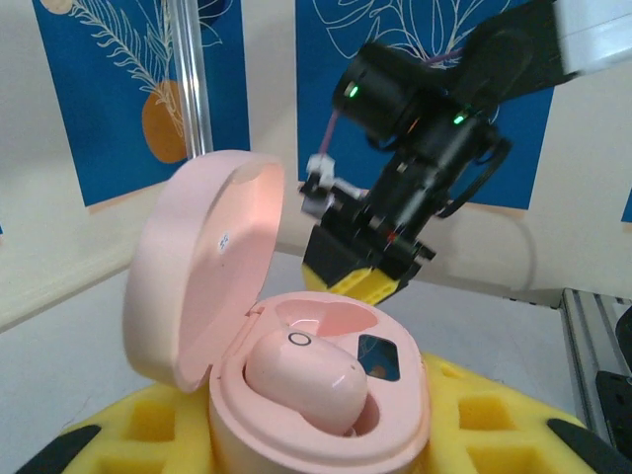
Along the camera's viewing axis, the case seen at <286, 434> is 2 inches out.
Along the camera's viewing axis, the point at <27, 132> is 22 inches out.
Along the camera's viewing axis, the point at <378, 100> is 12 inches out.
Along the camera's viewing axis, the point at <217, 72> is 31 inches out.
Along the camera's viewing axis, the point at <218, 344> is 3 inches out.
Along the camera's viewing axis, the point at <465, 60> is 11 inches out.
